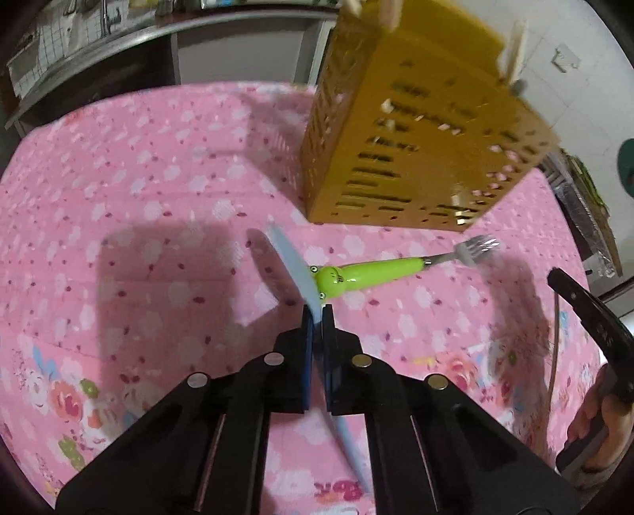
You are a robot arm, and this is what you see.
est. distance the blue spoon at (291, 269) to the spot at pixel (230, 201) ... 68 mm
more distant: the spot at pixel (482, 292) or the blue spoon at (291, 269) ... the spot at pixel (482, 292)
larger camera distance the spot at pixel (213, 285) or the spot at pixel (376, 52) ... the spot at pixel (213, 285)
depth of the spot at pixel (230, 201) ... 157 mm
